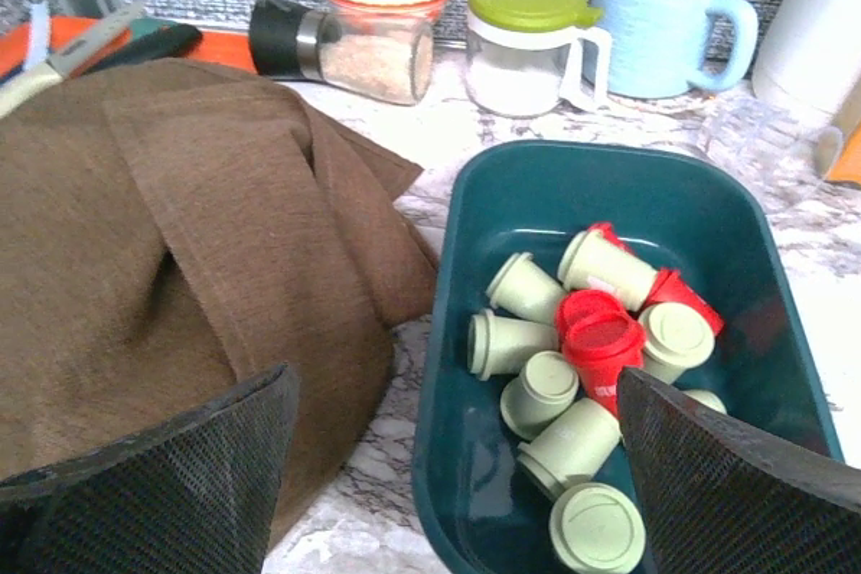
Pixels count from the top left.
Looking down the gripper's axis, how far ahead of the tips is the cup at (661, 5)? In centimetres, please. 33.5 centimetres
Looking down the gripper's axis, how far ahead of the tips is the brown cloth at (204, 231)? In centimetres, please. 8.3 centimetres
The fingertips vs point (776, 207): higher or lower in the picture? Lower
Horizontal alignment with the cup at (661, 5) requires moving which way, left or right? Right
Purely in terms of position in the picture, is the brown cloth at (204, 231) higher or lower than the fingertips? Higher
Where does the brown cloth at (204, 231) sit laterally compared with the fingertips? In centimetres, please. Left 9.5 centimetres
